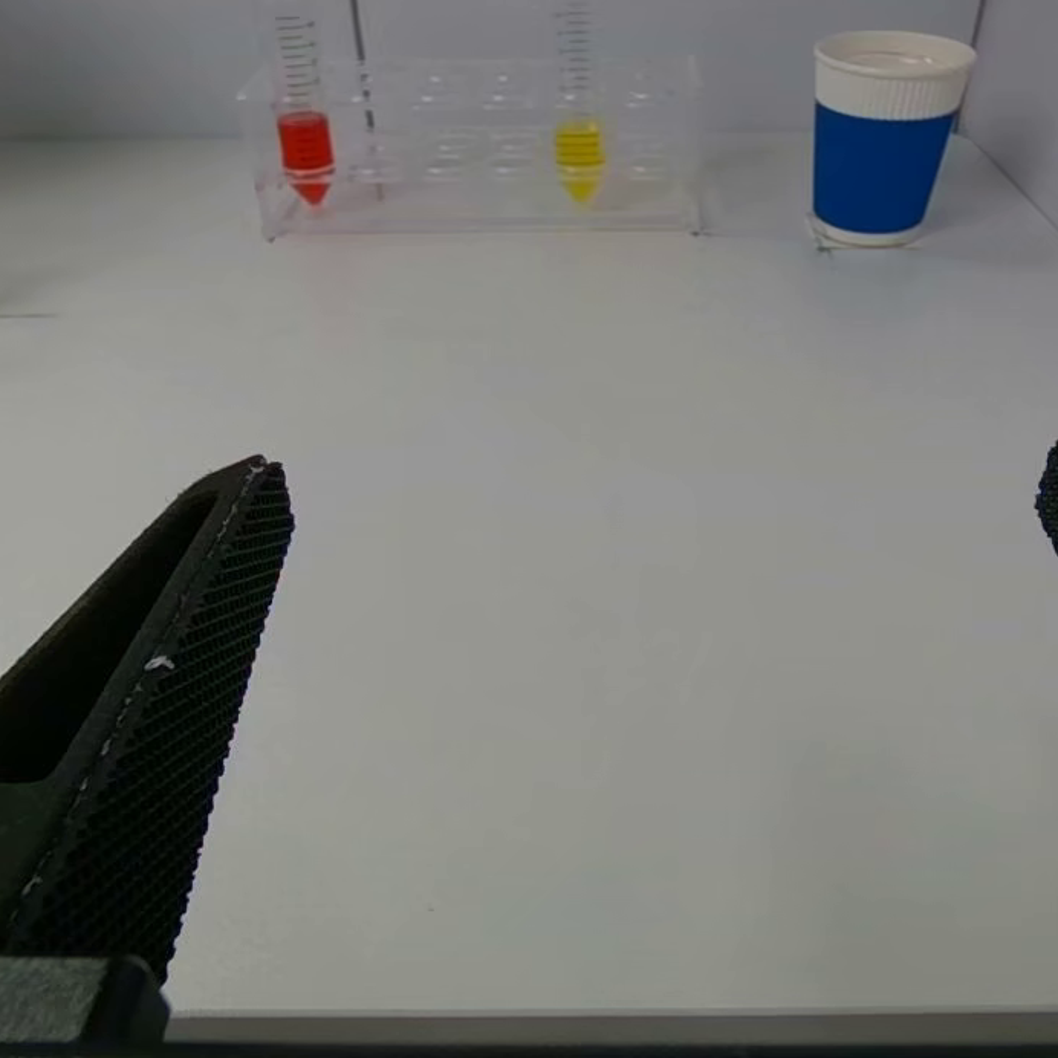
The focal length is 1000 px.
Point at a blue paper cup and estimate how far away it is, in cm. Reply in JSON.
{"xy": [890, 74], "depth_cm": 45.4}
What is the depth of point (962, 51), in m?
0.483
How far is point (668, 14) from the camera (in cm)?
63.1
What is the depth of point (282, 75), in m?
0.499
